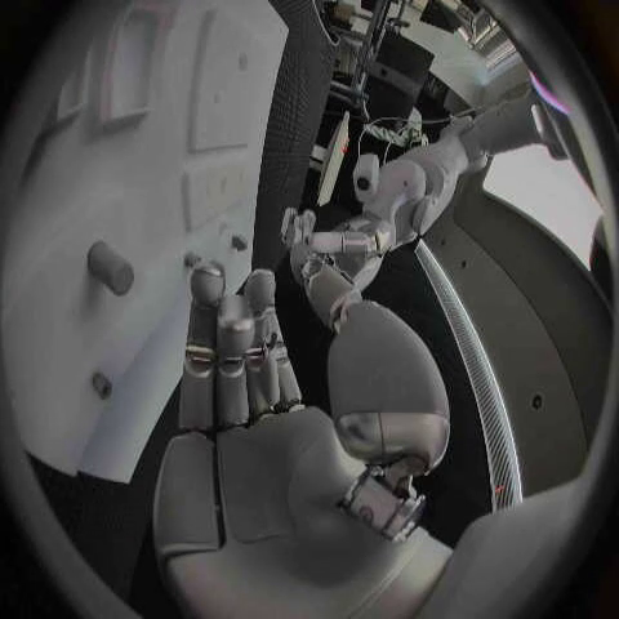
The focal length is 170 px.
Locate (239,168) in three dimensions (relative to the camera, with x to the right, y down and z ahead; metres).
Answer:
(-0.086, -0.148, 0.189)

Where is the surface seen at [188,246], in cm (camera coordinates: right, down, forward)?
(-12.8, -5.5, 16.1)

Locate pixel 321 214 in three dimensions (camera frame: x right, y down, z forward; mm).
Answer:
(213, -946, 2039)

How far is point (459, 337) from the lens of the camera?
1.374 meters

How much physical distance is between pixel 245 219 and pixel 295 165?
10.76 inches

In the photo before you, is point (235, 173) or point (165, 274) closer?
point (165, 274)

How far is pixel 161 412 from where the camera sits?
17.3 cm

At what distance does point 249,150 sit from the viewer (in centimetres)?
19.7

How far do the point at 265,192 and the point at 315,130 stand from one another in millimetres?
339

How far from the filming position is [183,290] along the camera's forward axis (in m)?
0.175

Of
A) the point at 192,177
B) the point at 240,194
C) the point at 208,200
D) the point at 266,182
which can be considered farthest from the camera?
the point at 266,182

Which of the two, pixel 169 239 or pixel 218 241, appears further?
pixel 218 241

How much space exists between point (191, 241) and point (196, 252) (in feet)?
0.056

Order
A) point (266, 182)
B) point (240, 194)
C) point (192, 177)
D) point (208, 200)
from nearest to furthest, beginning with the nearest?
point (192, 177), point (208, 200), point (240, 194), point (266, 182)

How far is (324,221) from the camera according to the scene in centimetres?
193.9

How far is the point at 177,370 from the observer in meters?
0.199

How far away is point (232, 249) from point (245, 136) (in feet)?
0.472

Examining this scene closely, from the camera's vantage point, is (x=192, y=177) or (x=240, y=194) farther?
(x=240, y=194)

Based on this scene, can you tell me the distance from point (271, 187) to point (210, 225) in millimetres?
202

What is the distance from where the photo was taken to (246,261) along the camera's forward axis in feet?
1.137

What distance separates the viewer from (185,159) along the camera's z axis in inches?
4.27

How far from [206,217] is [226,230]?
0.061 meters

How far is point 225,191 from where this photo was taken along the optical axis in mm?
179
